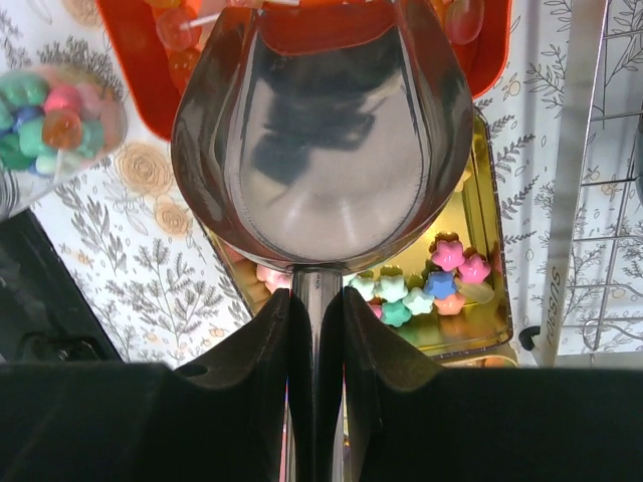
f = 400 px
Q1. Judging by depth only, is the spot at pixel (391,351) nearer to the viewer than the spot at pixel (430,73)?
a: No b: Yes
A1. b

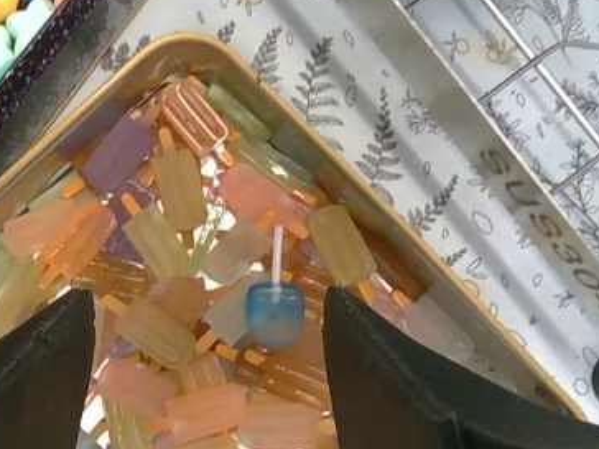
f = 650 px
Q2. Judging by depth only, is the spot at pixel (106,441) nearer to the viewer than the spot at pixel (422,347)?
a: No b: Yes
A2. a

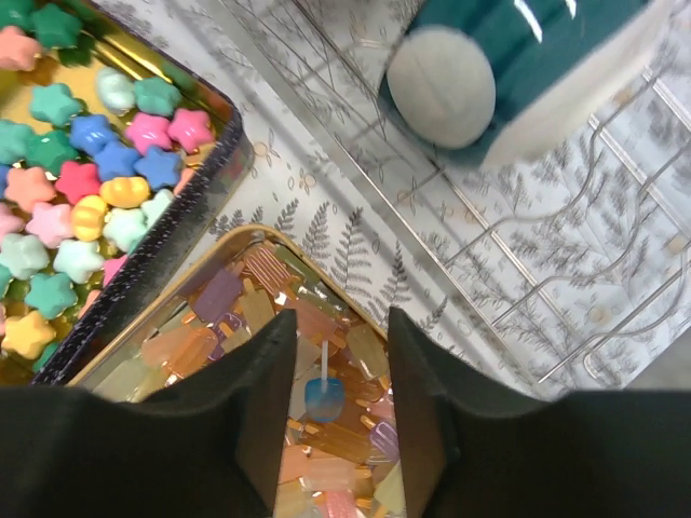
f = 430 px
Q3. Judging by depth only, is the spot at pixel (327,368) nearer to the viewer than the spot at pixel (550,41)?
a: No b: Yes
A3. a

